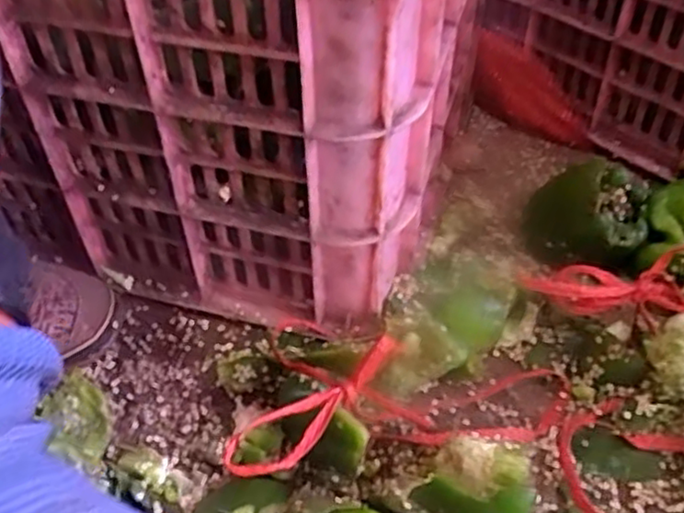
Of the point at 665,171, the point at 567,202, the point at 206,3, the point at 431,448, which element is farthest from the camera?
the point at 665,171

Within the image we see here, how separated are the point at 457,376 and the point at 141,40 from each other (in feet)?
0.888

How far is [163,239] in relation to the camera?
1.526ft

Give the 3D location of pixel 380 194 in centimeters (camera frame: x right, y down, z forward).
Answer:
(2.1, -3.4, 38.7)

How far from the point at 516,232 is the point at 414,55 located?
0.790 ft

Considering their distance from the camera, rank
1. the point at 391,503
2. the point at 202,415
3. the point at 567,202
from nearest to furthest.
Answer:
the point at 391,503
the point at 202,415
the point at 567,202

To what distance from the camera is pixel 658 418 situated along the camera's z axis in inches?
16.50

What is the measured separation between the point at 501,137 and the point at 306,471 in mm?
375

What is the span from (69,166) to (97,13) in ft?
0.390

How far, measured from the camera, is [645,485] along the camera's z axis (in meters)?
0.408

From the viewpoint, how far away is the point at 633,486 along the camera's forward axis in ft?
1.340

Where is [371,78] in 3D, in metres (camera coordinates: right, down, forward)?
(0.014, -0.085, 0.340)

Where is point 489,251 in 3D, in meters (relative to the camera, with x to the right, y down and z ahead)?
(0.113, -0.004, 0.545)

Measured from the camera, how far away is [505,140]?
64.8cm

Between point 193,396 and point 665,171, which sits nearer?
point 193,396

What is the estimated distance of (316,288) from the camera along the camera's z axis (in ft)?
1.480

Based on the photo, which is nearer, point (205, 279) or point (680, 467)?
point (680, 467)

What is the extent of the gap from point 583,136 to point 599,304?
223 mm

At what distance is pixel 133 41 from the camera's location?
13.91 inches

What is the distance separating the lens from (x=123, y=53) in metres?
0.364

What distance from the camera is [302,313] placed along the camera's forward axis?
48.0 cm

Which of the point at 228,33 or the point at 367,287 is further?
the point at 367,287

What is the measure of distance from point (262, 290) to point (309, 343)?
4.9cm
